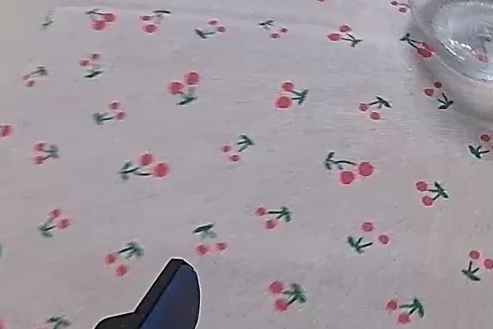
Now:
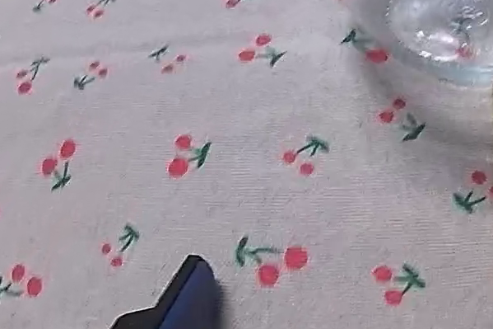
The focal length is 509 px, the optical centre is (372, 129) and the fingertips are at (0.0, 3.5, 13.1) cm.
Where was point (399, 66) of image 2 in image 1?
[438, 61]
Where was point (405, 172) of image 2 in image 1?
[439, 127]
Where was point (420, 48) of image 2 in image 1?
[454, 51]
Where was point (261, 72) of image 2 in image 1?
[344, 49]
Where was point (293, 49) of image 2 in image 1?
[366, 38]
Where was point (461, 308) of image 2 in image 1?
[469, 214]
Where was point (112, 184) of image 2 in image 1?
[230, 107]
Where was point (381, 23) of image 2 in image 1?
[428, 31]
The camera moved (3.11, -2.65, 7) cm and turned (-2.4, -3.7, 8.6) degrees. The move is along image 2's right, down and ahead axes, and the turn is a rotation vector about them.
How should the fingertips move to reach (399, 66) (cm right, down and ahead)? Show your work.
Match in image 1: (438, 61)
Lens distortion: small
Corrected for the turn = (438, 61) rotated by (2.4, 3.7, -8.6) degrees = (459, 27)
Parallax in x = 459 − 399 = 60 px
Pixels from centre = 459 − 372 = 87 px
Depth = (focal length × move right − pixels from centre × move ahead) / parallax = (509 × 3.11 − 87 × 7) / 60 = (1582.99 − 609) / 60 = 973.99 / 60 = 16.2 cm
Right of the camera = (x − centre x) × depth / focal length = (399 − 372) × 16.2 / 509 = 0.9 cm
Down from the camera = (y − centre y) × depth / focal length = (66 − 129) × 16.2 / 509 = -2.0 cm
From the fingertips = (right, down, depth) − fingertips = (0.9, -2.0, 16.2) − (0.0, 3.5, 13.1) = (0.9, -5.5, 3.1) cm
Between the fingers? no
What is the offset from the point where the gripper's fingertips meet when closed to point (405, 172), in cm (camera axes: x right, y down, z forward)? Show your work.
Match in image 1: (439, 127)
Lens distortion: small
Corrected for the turn = (439, 127) rotated by (2.4, 3.7, -8.6) degrees = (470, 93)
Parallax in y = 93 − 172 = -79 px
Pixels from centre = 93 − 129 = -36 px
Depth = (focal length × move down − pixels from centre × move ahead) / parallax = (509 × (-2.65) − (-36) × 7) / (-79) = (-1348.85 − (-252)) / (-79) = -1096.85 / (-79) = 13.9 cm
Right of the camera = (x − centre x) × depth / focal length = (405 − 372) × 13.9 / 509 = 0.9 cm
Down from the camera = (y − centre y) × depth / focal length = (172 − 129) × 13.9 / 509 = 1.2 cm
From the fingertips = (right, down, depth) − fingertips = (0.9, 1.2, 13.9) − (0.0, 3.5, 13.1) = (0.9, -2.3, 0.8) cm
Between the fingers? no
